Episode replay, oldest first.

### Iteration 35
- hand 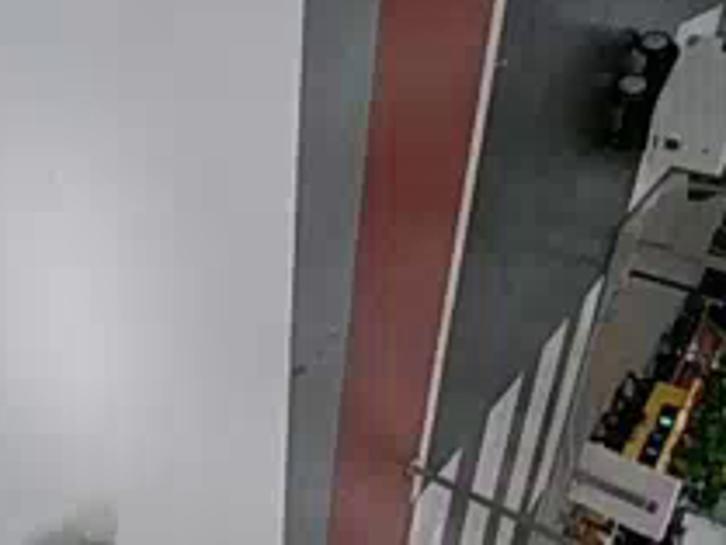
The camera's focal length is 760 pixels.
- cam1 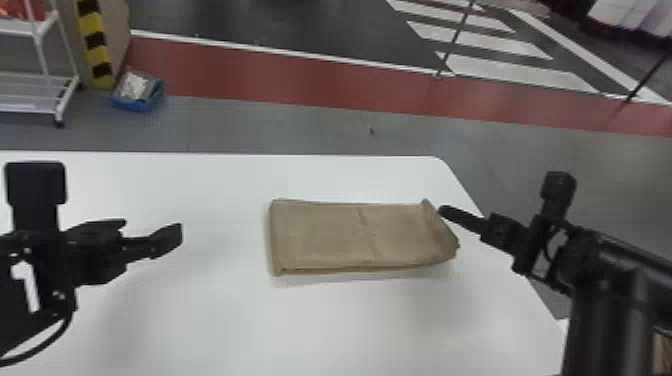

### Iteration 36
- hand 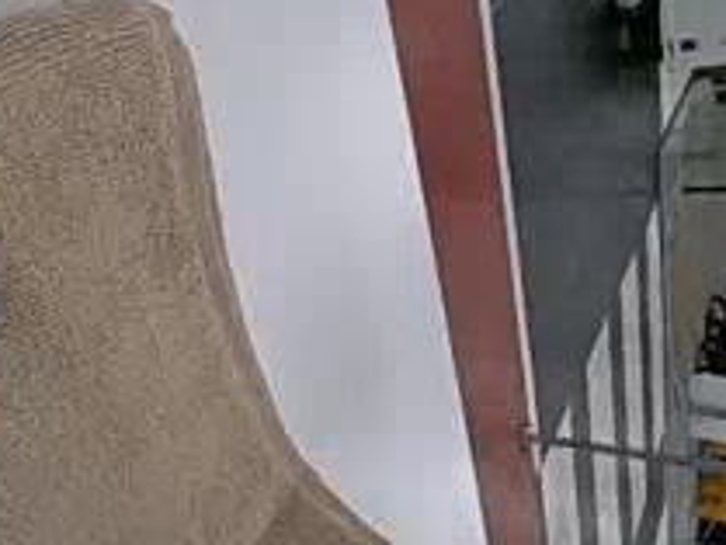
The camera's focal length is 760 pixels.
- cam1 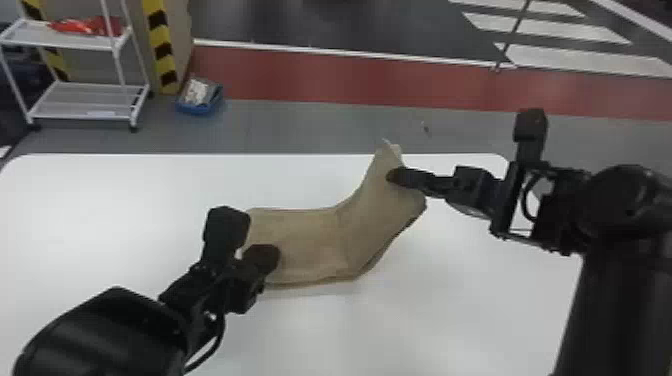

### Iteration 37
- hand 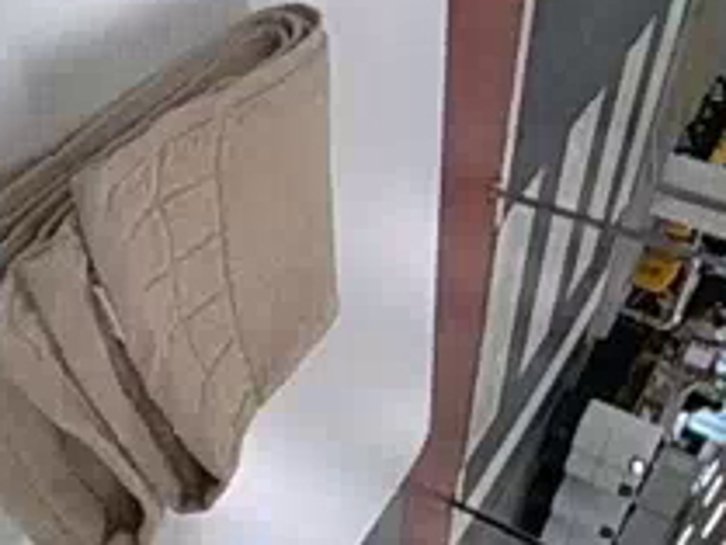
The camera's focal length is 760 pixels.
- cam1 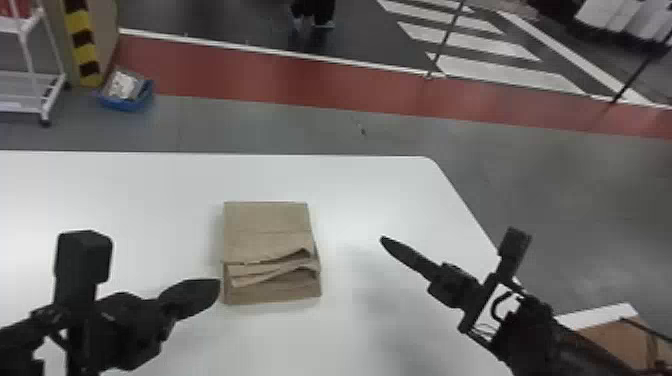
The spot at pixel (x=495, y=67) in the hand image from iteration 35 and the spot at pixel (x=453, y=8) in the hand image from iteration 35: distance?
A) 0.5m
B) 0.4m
A) 0.5m
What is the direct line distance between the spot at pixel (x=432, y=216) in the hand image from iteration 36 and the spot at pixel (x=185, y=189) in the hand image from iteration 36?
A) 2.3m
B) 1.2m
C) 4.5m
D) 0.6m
A) 2.3m
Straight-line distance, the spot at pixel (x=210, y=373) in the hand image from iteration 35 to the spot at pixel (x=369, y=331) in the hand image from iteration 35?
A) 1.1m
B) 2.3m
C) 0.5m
B) 2.3m
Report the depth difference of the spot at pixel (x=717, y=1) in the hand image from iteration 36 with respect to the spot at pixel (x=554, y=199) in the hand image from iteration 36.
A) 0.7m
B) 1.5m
A) 0.7m
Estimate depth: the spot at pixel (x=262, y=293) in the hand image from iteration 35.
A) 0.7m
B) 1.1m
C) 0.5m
C) 0.5m
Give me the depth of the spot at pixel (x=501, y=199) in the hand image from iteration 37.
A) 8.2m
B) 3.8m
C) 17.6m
B) 3.8m
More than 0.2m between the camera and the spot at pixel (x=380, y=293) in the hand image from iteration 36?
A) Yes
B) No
A) Yes
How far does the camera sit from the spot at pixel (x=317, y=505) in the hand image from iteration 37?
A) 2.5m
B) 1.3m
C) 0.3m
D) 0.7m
D) 0.7m
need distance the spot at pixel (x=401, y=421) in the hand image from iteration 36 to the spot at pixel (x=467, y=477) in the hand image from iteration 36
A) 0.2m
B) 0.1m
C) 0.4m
B) 0.1m
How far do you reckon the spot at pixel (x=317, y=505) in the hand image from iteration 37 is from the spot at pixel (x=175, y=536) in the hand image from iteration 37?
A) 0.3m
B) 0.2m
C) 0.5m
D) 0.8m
B) 0.2m
